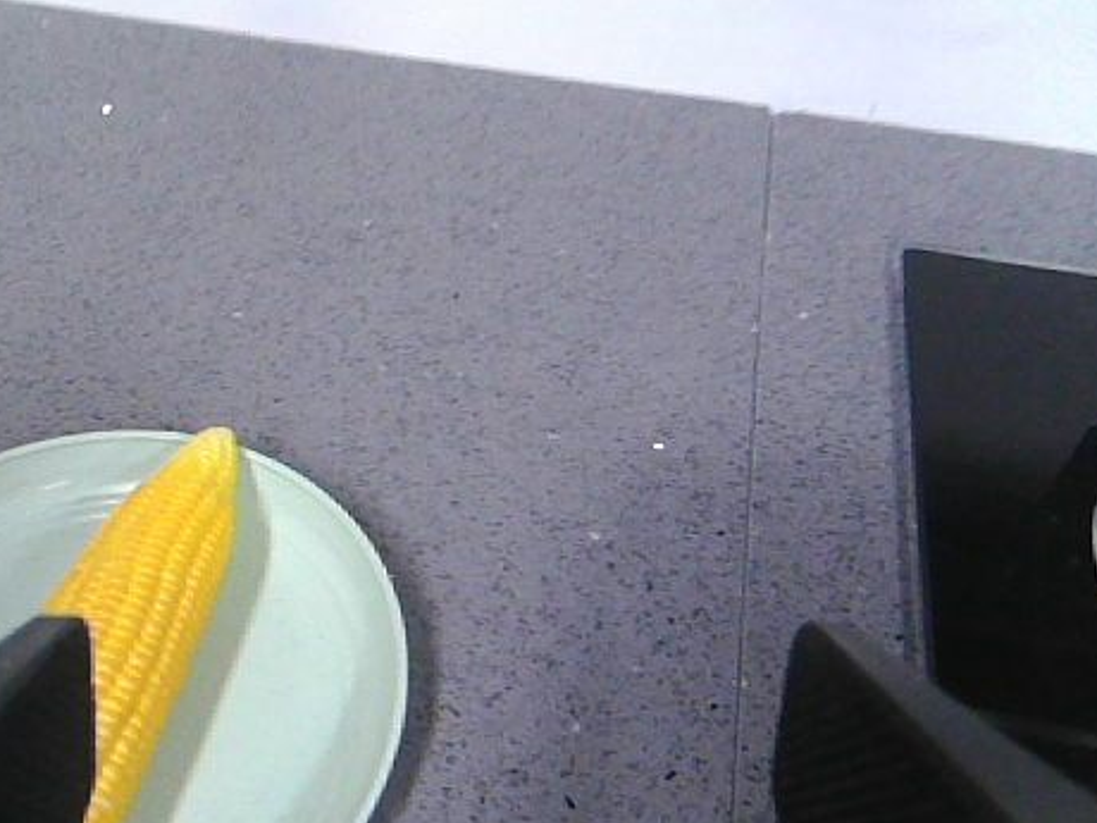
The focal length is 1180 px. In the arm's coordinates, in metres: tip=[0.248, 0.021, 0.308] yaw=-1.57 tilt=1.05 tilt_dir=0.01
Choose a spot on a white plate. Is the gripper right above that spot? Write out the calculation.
White plate: at (280, 745)
Spot straight below the gripper: below the image
Error right in the image: about -0.047 m
Error up in the image: about 0.097 m
Image right, in the arm's axes = (cos(yaw), sin(yaw)) = (cos(-1.57), sin(-1.57)) = (0.001, -1.000)
Image up, in the arm's axes = (-sin(yaw), cos(yaw)) = (1.000, 0.001)
Move = error right * image right + error up * image up = -0.047 * (0.001, -1.000) + 0.097 * (1.000, 0.001) = (0.097, 0.047) m
New position = tip + move = (0.248, 0.021) + (0.097, 0.047) = (0.345, 0.068) m
Length of the move = sqrt(0.097^2 + 0.047^2) = 0.108 m
Lined up (within 0.02 m)? 0.108 >= 0.02, so no
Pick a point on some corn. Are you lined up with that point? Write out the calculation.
Corn: at (141, 585)
Spot straight below the gripper: below the image
Error right in the image: about -0.087 m
Error up in the image: about 0.128 m
Image right, in the arm's axes = (cos(yaw), sin(yaw)) = (cos(-1.57), sin(-1.57)) = (0.001, -1.000)
Image up, in the arm's axes = (-sin(yaw), cos(yaw)) = (1.000, 0.001)
Move = error right * image right + error up * image up = -0.087 * (0.001, -1.000) + 0.128 * (1.000, 0.001) = (0.128, 0.087) m
New position = tip + move = (0.248, 0.021) + (0.128, 0.087) = (0.376, 0.108) m
Length of the move = sqrt(0.128^2 + 0.087^2) = 0.155 m
Lined up (within 0.02 m)? 0.155 >= 0.02, so no
